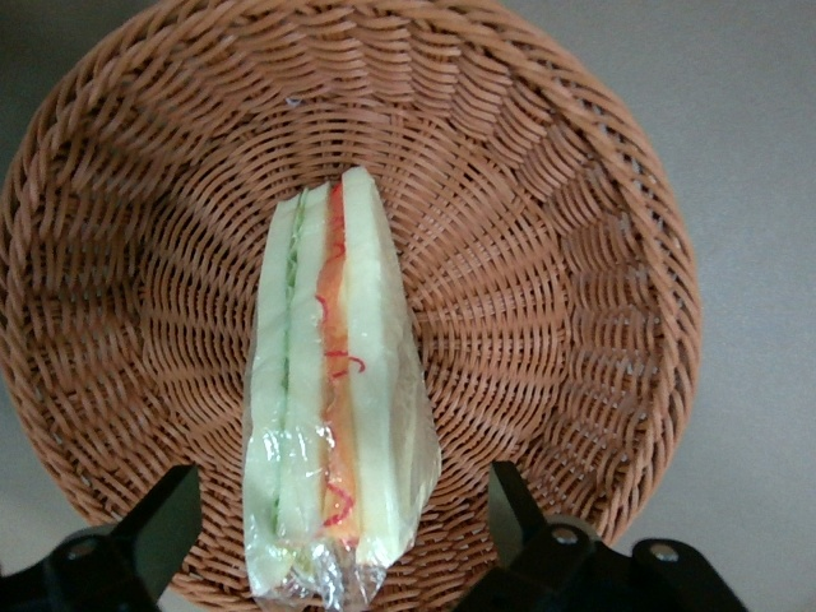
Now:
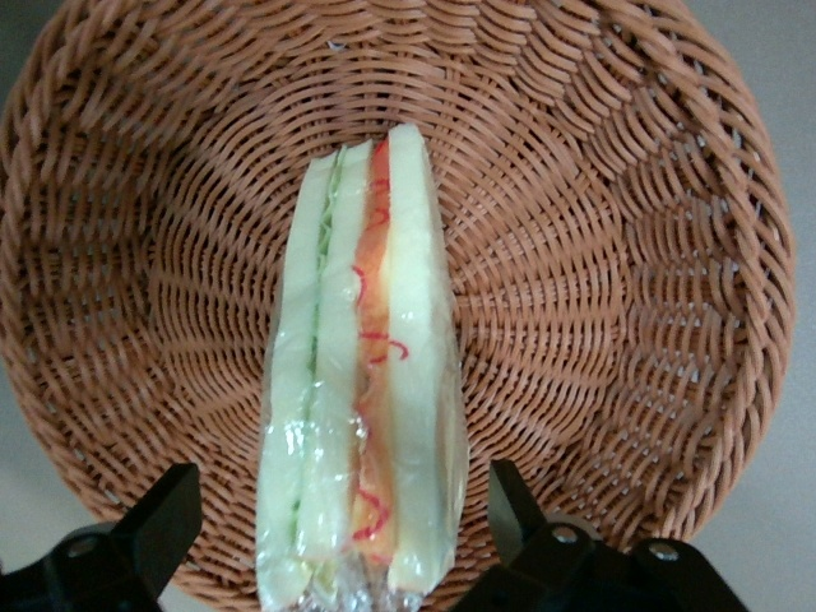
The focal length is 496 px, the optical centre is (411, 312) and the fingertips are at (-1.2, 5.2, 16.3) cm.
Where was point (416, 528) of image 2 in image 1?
[376, 512]
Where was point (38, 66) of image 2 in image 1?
[34, 142]
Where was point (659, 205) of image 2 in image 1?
[584, 222]
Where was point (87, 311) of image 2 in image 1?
[86, 350]
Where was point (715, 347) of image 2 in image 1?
[641, 342]
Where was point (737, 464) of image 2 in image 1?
[669, 444]
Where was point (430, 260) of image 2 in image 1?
[381, 286]
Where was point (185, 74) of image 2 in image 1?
[162, 136]
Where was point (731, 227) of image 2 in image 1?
[638, 239]
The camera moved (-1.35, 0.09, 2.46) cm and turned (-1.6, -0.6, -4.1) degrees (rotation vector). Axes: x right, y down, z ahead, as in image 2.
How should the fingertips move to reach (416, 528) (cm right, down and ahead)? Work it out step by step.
Match in image 1: (376, 512)
Lens distortion: small
With the camera's turn undone = (376, 512) rotated by (1.6, 0.6, 4.1) degrees = (368, 493)
Disparity in x = 368 - 416 = -48 px
Pixels from centre = 368 - 411 = -43 px
Depth = (focal length × move right - pixels from centre × move ahead) / disparity = (496 × (-1.35) - (-43) × 2.46) / (-48) = (-669.6 - (-105.78)) / (-48) = -563.82 / (-48) = 11.7 cm
Right of the camera = (x - centre x) × depth / focal length = (416 - 411) × 11.7 / 496 = 0.1 cm
Down from the camera = (y - centre y) × depth / focal length = (528 - 312) × 11.7 / 496 = 5.1 cm
From the fingertips = (right, down, depth) - fingertips = (0.1, 5.1, 11.7) - (-1.2, 5.2, 16.3) = (1.3, -0.1, -4.6) cm
If I closed now, would that point be between the fingertips? maybe
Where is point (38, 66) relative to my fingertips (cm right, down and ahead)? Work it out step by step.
Match in image 1: (34, 142)
Lens distortion: small
With the camera's turn undone = (34, 142) rotated by (1.6, 0.6, 4.1) degrees = (52, 101)
Disparity in y = 101 - 66 = 35 px
Pixels from centre = 101 - 312 = -211 px
Depth = (focal length × move down - pixels from centre × move ahead) / disparity = (496 × 0.09 - (-211) × 2.46) / 35 = (44.64 - (-519.06)) / 35 = 563.7 / 35 = 16.1 cm
Right of the camera = (x - centre x) × depth / focal length = (38 - 411) × 16.1 / 496 = -12.1 cm
Down from the camera = (y - centre y) × depth / focal length = (66 - 312) × 16.1 / 496 = -8.0 cm
From the fingertips = (right, down, depth) - fingertips = (-12.1, -8.0, 16.1) - (-1.2, 5.2, 16.3) = (-10.9, -13.2, -0.2) cm
If I closed now, would that point be between the fingertips? no
